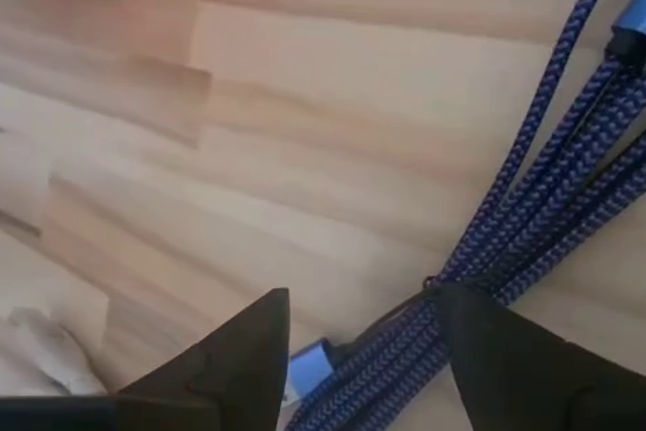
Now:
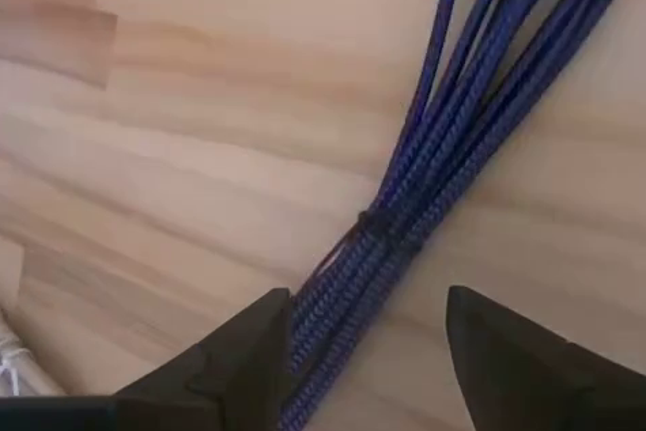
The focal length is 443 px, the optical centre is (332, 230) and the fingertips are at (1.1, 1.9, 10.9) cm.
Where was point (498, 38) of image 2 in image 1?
[602, 134]
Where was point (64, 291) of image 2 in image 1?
[148, 345]
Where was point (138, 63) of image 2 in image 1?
[230, 124]
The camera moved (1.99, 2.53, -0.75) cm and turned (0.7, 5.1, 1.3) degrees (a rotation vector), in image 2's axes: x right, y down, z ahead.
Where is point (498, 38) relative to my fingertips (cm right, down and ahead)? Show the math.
Match in image 1: (602, 134)
Lens distortion: small
Without the rotation = (602, 134) rotated by (-0.7, -5.1, -1.3) degrees = (548, 139)
Shift in y = 139 - 38 = 101 px
Pixels from centre = 139 - 230 = -91 px
Depth = (focal length * move down - pixels from centre * move ahead) / shift = (443 * 2.53 - (-91) * (-0.75)) / 101 = (1120.79 - 68.25) / 101 = 1052.54 / 101 = 10.4 cm
Right of the camera = (x - centre x) * depth / focal length = (498 - 332) * 10.4 / 443 = 3.9 cm
Down from the camera = (y - centre y) * depth / focal length = (38 - 230) * 10.4 / 443 = -4.5 cm
Offset = (right, down, depth) - fingertips = (3.9, -4.5, 10.4) - (1.1, 1.9, 10.9) = (2.8, -6.4, -0.5) cm
Between the fingers? no
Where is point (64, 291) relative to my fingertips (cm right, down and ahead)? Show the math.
Match in image 1: (148, 345)
Lens distortion: small
Without the rotation = (148, 345) rotated by (-0.7, -5.1, -1.3) degrees = (102, 361)
Shift in y = 361 - 291 = 70 px
Pixels from centre = 361 - 230 = 131 px
Depth = (focal length * move down - pixels from centre * move ahead) / shift = (443 * 2.53 - 131 * (-0.75)) / 70 = (1120.79 - (-98.25)) / 70 = 1219.04 / 70 = 17.4 cm
Right of the camera = (x - centre x) * depth / focal length = (64 - 332) * 17.4 / 443 = -10.5 cm
Down from the camera = (y - centre y) * depth / focal length = (291 - 230) * 17.4 / 443 = 2.4 cm
Offset = (right, down, depth) - fingertips = (-10.5, 2.4, 17.4) - (1.1, 1.9, 10.9) = (-11.6, 0.5, 6.5) cm
Between the fingers? no
